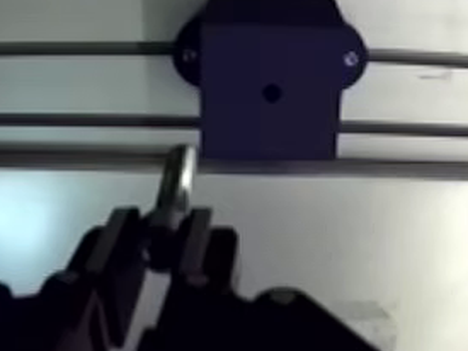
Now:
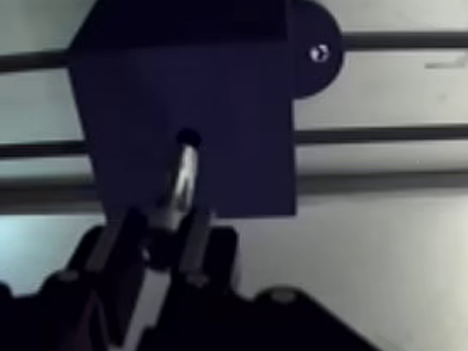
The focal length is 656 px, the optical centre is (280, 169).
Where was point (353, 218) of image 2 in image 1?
[361, 193]
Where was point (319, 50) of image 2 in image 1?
[350, 57]
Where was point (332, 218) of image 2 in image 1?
[345, 191]
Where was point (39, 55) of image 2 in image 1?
[146, 45]
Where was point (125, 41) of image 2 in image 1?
[238, 22]
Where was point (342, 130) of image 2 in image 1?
[358, 124]
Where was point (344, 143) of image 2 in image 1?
[359, 133]
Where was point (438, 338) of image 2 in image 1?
[418, 309]
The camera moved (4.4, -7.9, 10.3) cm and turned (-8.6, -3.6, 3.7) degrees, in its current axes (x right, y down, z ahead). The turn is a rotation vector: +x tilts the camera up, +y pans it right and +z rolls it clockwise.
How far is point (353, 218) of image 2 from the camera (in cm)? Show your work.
In image 1: (361, 193)
Lens distortion: small
With the camera's turn undone = (361, 193) rotated by (8.6, 3.6, -3.7) degrees = (402, 87)
Shift in y = 87 - 218 = -131 px
Pixels from centre = 87 - 169 = -82 px
Depth = (focal length · move down - pixels from centre · move ahead) / shift = (656 · (-7.9) - (-82) · 10.3) / (-131) = (-5182.4 - (-844.6)) / (-131) = -4337.8 / (-131) = 33.1 cm
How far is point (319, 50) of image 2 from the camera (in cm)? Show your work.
In image 1: (350, 57)
Lens distortion: small
With the camera's turn undone = (350, 57) rotated by (8.6, 3.6, -3.7) degrees = (385, -55)
Shift in y = -55 - 50 = -105 px
Pixels from centre = -55 - 169 = -224 px
Depth = (focal length · move down - pixels from centre · move ahead) / shift = (656 · (-7.9) - (-224) · 10.3) / (-105) = (-5182.4 - (-2307.2)) / (-105) = -2875.2 / (-105) = 27.4 cm
